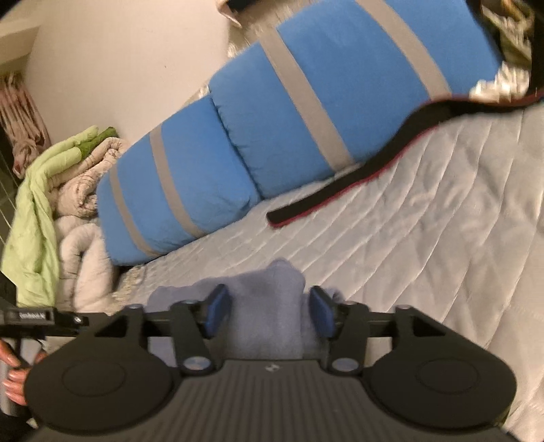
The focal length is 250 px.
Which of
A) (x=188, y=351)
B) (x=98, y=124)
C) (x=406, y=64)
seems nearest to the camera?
(x=188, y=351)

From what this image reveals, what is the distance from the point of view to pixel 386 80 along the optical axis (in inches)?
12.92

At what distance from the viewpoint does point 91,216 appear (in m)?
0.777

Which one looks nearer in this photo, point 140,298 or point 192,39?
point 140,298

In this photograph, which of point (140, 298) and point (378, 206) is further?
point (140, 298)

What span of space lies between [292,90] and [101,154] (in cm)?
90.0

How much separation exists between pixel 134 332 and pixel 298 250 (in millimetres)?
287

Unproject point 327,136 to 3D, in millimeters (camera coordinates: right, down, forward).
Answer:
(100, -164, 413)

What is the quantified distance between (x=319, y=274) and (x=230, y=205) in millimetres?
336

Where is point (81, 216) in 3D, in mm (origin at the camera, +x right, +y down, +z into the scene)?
(-692, -51, 742)

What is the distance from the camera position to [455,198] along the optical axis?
0.675 feet

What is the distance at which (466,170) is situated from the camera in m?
0.215

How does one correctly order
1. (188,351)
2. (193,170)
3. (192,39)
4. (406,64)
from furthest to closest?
(192,39) → (193,170) → (406,64) → (188,351)

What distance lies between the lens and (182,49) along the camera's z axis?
71.9 centimetres

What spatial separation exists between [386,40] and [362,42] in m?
0.041

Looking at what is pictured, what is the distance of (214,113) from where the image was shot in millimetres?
545

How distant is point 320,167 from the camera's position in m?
0.446

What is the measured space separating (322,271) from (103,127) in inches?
50.79

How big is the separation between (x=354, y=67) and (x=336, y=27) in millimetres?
91

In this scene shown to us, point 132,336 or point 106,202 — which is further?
point 106,202

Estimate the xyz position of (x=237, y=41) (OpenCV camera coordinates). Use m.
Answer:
(-0.081, -0.474, 0.503)

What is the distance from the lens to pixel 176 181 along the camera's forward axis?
58.3 centimetres

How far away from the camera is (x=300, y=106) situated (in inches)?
16.20
